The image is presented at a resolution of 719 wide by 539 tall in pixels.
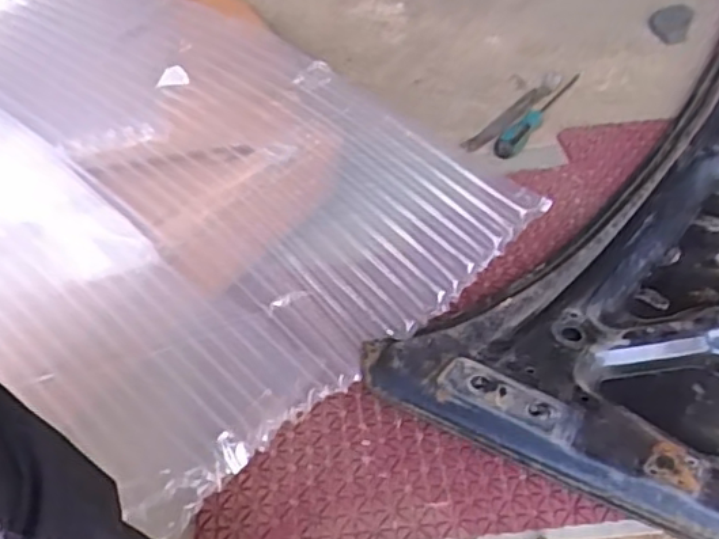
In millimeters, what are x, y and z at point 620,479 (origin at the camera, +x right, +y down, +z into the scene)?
(198, 160, 578)

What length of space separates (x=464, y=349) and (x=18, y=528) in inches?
16.51

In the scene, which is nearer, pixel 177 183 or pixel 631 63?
pixel 177 183

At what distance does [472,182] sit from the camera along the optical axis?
79.3cm

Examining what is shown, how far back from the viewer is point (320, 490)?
2.349ft

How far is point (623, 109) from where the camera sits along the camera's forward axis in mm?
1056

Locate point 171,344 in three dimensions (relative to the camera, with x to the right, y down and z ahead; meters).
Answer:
(-0.164, 0.065, 0.659)

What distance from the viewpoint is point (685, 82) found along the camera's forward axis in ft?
3.505

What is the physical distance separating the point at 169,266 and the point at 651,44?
0.832 meters

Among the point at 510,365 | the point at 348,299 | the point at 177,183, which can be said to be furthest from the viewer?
the point at 177,183

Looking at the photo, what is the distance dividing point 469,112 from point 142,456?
0.733 meters

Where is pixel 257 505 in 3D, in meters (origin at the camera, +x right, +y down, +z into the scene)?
(-0.096, 0.222, 0.709)

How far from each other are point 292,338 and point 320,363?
0.113ft

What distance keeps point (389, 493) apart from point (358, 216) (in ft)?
0.913

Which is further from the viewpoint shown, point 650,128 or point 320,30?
point 320,30

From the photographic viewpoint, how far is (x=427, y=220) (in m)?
0.785

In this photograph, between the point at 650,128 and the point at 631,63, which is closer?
the point at 650,128

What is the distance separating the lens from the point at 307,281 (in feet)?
2.442

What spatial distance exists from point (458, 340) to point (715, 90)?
574 millimetres

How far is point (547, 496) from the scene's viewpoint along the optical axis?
693 millimetres

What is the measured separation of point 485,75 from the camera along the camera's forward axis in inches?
44.93

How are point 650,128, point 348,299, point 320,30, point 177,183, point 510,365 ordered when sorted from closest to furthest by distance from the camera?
point 510,365 < point 348,299 < point 177,183 < point 650,128 < point 320,30

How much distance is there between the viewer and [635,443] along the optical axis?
60.1 cm
